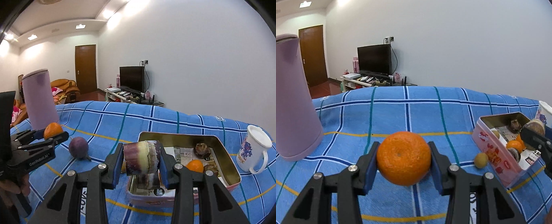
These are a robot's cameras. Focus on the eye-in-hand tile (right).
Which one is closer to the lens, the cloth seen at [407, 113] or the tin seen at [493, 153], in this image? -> The tin, by the look of it.
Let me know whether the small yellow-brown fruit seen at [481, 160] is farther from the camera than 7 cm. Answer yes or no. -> Yes.
